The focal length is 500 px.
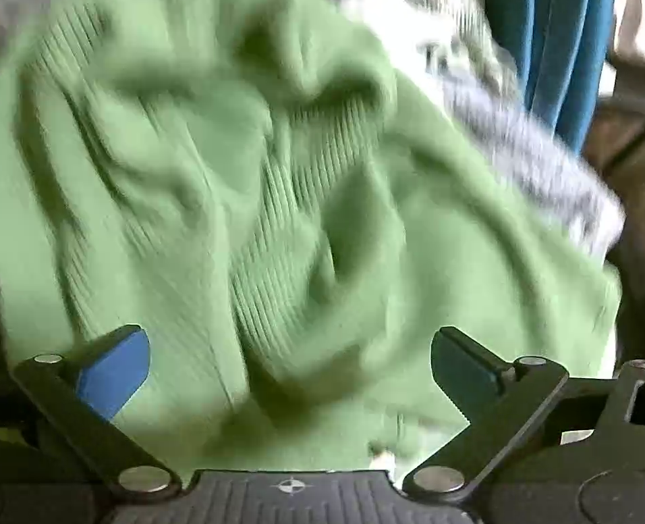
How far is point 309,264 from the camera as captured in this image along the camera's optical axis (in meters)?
0.179

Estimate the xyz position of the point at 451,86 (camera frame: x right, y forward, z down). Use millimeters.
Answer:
(83, 298, -109)

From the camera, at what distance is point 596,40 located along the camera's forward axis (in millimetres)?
368

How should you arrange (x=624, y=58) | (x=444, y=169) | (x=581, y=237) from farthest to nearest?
(x=624, y=58) → (x=581, y=237) → (x=444, y=169)

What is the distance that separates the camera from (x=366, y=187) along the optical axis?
182mm

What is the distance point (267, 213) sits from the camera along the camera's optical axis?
0.173 metres

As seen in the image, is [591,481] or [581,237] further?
[581,237]

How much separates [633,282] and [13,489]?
1.514 feet

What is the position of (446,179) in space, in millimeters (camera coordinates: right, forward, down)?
(51, 199, -33)

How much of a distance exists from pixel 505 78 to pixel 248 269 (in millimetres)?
239

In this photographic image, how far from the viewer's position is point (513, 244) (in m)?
0.211

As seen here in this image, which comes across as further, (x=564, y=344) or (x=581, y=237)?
(x=581, y=237)

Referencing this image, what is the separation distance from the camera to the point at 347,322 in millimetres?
179

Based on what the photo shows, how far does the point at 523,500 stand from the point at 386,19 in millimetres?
303

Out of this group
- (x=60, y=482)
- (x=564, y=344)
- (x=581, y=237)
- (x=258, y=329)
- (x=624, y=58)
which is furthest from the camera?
(x=624, y=58)

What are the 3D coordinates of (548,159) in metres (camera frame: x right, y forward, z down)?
(0.152, 0.307, -0.064)

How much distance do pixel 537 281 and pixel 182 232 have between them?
157 millimetres

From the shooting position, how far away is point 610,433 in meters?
0.066

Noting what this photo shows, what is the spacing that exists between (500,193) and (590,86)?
29.8 cm

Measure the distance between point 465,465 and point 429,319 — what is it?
0.137 meters

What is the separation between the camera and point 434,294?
0.201 m

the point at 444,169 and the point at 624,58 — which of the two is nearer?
the point at 444,169

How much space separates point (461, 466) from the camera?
0.065m
